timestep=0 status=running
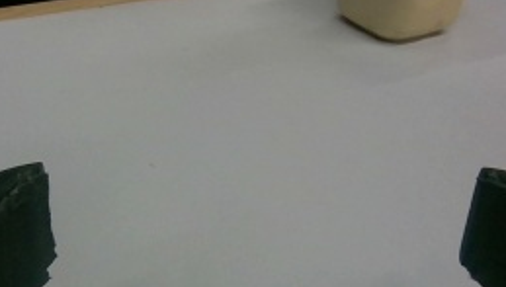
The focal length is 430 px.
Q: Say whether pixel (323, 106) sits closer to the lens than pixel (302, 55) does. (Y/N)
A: Y.
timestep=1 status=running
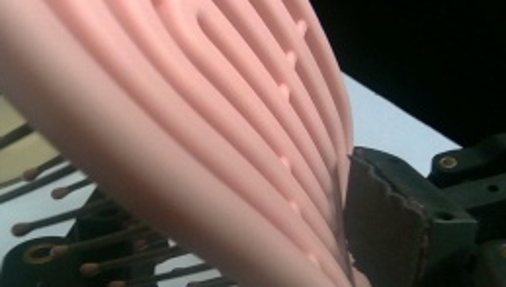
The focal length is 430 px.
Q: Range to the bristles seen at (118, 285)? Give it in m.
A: 0.074
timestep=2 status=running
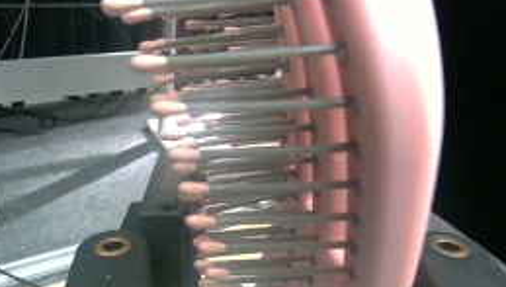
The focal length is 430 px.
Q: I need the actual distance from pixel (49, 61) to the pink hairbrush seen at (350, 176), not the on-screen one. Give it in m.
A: 1.578
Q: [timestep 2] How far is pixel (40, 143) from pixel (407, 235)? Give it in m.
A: 1.837
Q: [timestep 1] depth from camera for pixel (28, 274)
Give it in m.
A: 0.062
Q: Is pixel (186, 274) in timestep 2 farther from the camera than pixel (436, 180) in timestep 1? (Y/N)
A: N.
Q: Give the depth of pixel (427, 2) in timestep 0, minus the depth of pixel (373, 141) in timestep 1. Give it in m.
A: -0.074
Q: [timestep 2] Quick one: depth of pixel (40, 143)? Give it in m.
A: 1.667
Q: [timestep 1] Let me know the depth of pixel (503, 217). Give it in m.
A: 0.143
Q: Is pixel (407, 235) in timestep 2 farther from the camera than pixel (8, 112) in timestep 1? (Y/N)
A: N.
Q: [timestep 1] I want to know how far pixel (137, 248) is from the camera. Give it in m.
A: 0.074
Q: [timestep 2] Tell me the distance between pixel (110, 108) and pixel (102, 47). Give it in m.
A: 0.344
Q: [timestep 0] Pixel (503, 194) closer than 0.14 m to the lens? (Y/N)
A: Y.
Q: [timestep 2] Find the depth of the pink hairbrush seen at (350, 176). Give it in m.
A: 0.061
